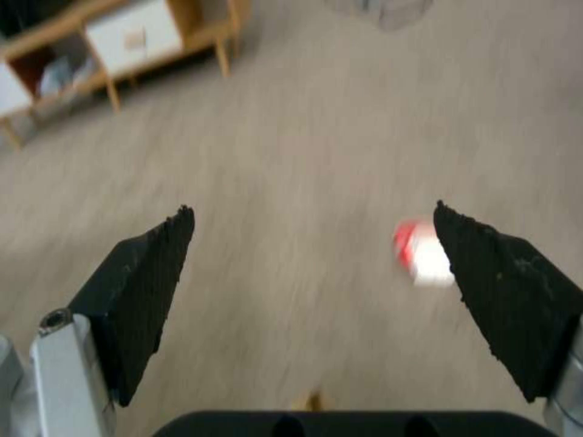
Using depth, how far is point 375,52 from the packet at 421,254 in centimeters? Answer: In the real scene, point 375,52 and the packet at 421,254 are separated by 77.3 centimeters, point to point.
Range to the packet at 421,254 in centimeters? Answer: The depth of the packet at 421,254 is 54.7 centimeters.
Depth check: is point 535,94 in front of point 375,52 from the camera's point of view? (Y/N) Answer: Y
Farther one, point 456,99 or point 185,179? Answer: Of point 456,99 and point 185,179, the more remote from the camera is point 185,179.
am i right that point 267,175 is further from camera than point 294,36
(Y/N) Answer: N
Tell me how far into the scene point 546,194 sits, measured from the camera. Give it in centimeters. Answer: The estimated depth of point 546,194 from the camera is 57.7 centimeters.
